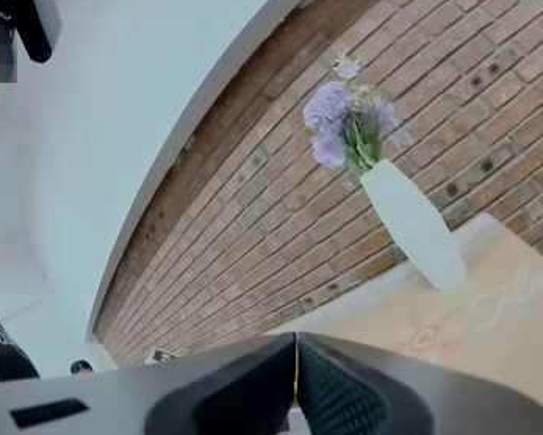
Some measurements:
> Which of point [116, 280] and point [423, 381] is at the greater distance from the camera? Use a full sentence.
For point [116, 280] versus point [423, 381], the deeper object is point [116, 280].
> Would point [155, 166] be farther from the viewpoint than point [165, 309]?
No.
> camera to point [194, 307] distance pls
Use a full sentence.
In camera coordinates, point [194, 307] has a depth of 1125 millimetres.
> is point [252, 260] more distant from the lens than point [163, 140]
Yes.
